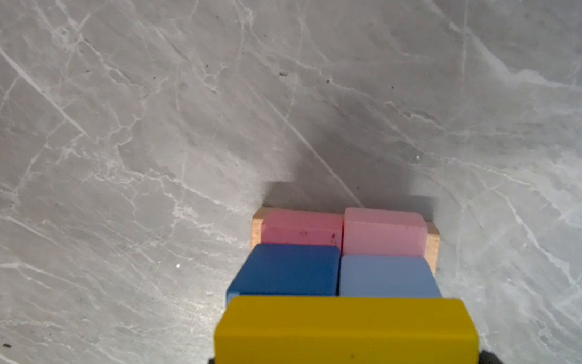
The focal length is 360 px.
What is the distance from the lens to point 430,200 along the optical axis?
0.478ft

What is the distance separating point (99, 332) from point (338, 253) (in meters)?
0.131

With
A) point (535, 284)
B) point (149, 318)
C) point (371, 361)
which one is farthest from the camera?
point (149, 318)

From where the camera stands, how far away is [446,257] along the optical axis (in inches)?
5.91

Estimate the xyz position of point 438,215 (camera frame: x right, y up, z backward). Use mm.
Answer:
(64, -13, -147)

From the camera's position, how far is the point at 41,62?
0.163m

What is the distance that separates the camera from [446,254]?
0.150m

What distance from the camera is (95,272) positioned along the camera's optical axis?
182mm

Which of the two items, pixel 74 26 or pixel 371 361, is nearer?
pixel 371 361

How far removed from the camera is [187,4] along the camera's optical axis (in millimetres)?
146

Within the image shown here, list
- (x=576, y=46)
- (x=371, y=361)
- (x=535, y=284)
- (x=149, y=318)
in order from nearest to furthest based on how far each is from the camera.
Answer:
(x=371, y=361) < (x=576, y=46) < (x=535, y=284) < (x=149, y=318)

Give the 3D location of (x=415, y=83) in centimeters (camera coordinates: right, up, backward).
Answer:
(5.1, 3.7, -13.6)

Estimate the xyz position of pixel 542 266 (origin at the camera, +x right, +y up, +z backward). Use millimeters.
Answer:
(112, -35, -143)

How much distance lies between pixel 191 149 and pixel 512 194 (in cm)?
13.7

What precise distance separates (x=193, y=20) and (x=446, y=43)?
0.100 m

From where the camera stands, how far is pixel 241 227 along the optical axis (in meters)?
0.164

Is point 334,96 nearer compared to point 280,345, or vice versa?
point 280,345

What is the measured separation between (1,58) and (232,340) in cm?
15.2

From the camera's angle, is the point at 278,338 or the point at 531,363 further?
the point at 531,363

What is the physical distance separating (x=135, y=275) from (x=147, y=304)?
0.014m

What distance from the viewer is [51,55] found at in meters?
0.162

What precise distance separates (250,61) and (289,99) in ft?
0.067

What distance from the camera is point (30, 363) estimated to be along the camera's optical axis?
0.200 m
